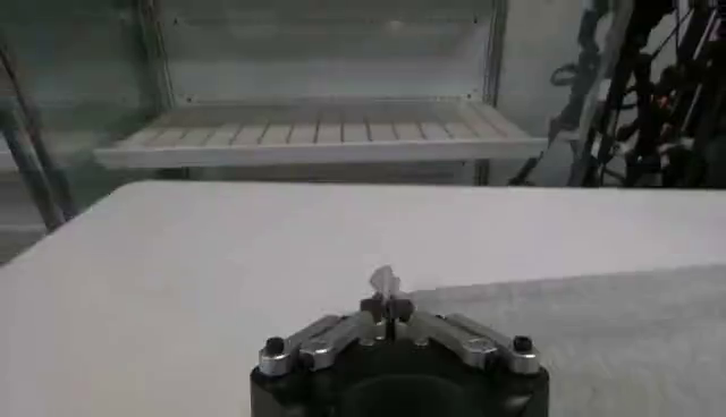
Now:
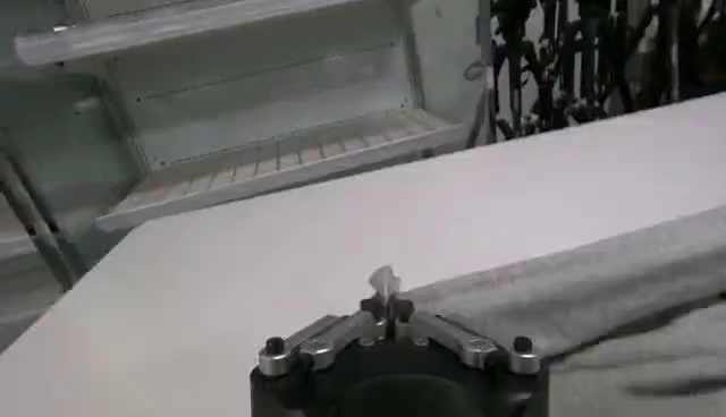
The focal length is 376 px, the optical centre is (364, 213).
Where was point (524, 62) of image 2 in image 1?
[633, 80]
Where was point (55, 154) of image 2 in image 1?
[60, 65]
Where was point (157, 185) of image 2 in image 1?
[175, 125]
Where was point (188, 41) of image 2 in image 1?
out of view
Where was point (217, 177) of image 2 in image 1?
[242, 133]
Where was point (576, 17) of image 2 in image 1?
[714, 37]
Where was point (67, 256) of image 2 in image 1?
[52, 185]
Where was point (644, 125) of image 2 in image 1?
out of view
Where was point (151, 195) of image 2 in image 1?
[165, 136]
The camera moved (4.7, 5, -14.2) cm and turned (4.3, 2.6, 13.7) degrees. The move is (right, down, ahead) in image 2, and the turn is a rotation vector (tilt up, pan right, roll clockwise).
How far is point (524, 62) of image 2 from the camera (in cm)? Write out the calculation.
In image 1: (633, 80)
Lens distortion: small
Corrected for the turn = (633, 80) rotated by (-4.3, -2.6, -13.7) degrees = (568, 60)
Disparity in x = 568 - 524 = 44 px
Pixels from centre = 568 - 364 = 204 px
Depth = (focal length * move right - pixels from centre * move ahead) / disparity = (376 * 4.7 - 204 * (-14.2)) / 44 = (1767.2 - (-2896.8)) / 44 = 4664 / 44 = 106.0 cm
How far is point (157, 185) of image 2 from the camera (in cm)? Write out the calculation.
In image 1: (175, 125)
Lens distortion: small
Corrected for the turn = (175, 125) rotated by (-4.3, -2.6, -13.7) degrees = (143, 202)
Disparity in y = 202 - 185 = 17 px
Pixels from centre = 202 - 213 = -11 px
Depth = (focal length * move down - pixels from centre * move ahead) / disparity = (376 * 5 - (-11) * (-14.2)) / 17 = (1880 - 156.2) / 17 = 1723.8 / 17 = 101.4 cm
